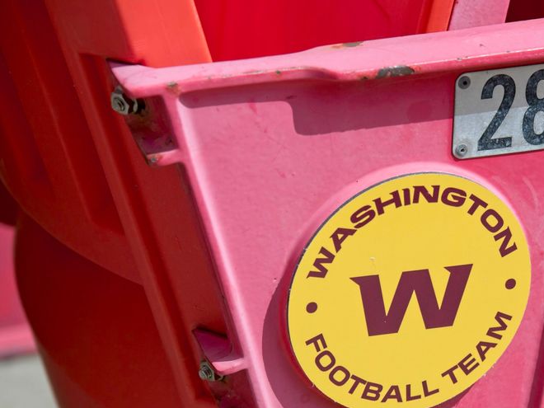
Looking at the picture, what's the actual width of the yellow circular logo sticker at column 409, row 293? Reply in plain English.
Looks like 13 cm.
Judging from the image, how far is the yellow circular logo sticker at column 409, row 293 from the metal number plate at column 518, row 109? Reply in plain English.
Approximately 10 cm.
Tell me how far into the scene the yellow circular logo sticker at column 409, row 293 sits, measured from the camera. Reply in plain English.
Around 74 cm.
